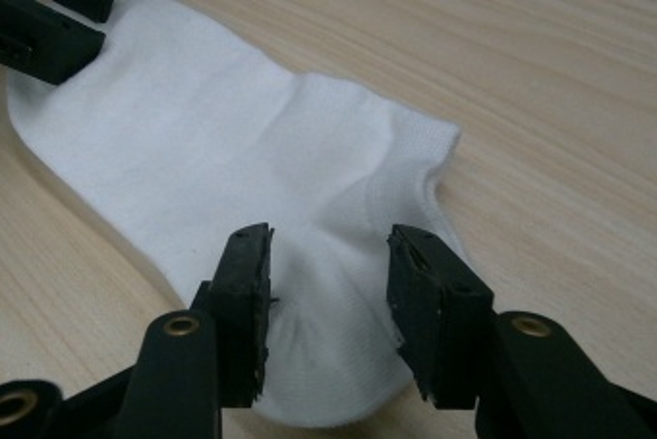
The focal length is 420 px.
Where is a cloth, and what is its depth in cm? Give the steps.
Position in the image: (201, 142)
Endpoints: (161, 270), (367, 92)
Apparent span = sqrt((367 - 161)**2 + (270 - 92)**2) = 272 px
True span ~ 7.8 cm
Depth = focal length * true span / apparent span = 420 * 7.8 / 272 = 12.0 cm
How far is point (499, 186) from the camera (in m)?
0.13
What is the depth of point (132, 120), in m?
0.14
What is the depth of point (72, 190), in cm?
13.5
